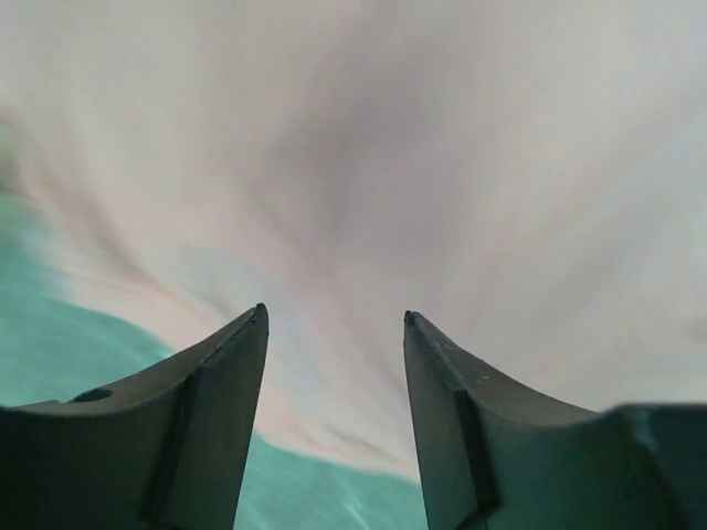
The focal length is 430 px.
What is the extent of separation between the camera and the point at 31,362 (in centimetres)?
24.9

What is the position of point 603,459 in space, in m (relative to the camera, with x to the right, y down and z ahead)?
(0.022, 0.017, 0.038)

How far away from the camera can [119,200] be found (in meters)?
0.22

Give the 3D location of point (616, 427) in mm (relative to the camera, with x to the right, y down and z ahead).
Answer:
(22, 13, 36)

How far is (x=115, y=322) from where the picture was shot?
0.808 ft

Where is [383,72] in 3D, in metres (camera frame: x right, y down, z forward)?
(0.016, -0.097, 0.214)

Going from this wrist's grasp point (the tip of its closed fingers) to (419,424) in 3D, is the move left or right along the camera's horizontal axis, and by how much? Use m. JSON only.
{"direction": "right", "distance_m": 0.025}

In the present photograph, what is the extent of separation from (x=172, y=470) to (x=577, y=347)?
274 millimetres

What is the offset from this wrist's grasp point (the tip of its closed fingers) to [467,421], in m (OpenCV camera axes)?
(0.025, 0.007, -0.079)

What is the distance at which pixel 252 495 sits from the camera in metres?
0.30

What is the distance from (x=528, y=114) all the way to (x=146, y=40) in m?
0.19

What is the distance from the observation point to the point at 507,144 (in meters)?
0.23

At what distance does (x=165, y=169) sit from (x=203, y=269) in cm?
5.7

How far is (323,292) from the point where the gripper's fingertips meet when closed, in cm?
10.2

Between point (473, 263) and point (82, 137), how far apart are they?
217 mm

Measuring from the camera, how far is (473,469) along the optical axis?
0.216ft

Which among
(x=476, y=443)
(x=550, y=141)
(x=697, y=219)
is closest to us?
(x=476, y=443)

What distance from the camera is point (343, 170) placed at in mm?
229

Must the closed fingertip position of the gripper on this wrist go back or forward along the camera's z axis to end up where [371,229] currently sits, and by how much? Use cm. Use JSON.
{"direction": "forward", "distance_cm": 9.1}

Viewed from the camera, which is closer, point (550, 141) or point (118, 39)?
point (118, 39)

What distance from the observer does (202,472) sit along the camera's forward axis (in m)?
0.09

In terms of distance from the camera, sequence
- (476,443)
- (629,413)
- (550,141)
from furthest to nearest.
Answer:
(550,141)
(476,443)
(629,413)

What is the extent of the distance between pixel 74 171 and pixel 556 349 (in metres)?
0.30

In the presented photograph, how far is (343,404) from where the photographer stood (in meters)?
0.28

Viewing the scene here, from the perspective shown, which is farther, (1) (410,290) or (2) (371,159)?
(1) (410,290)

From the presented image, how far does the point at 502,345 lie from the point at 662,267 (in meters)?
0.11
